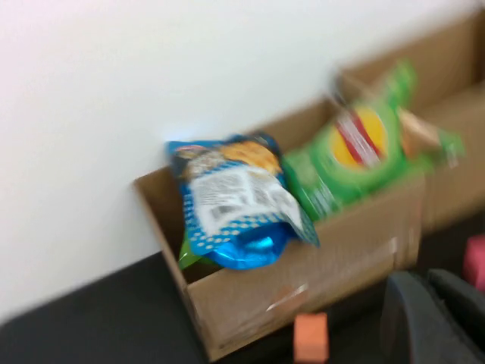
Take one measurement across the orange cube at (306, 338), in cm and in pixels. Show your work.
True size ≈ 3.9 cm
Edges: (294, 338), (327, 338)
Size in pixels = 327 − 294 = 33 px
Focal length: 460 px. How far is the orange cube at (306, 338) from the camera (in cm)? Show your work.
Depth = focal length × true size ÷ size in pixels = 460 × 3.9 ÷ 33 = 54.4 cm
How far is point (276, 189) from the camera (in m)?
0.509
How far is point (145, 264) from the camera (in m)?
0.726
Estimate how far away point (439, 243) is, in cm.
64.6
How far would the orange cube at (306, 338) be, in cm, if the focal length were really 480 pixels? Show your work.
Depth = focal length × true size ÷ size in pixels = 480 × 3.9 ÷ 33 = 56.7 cm
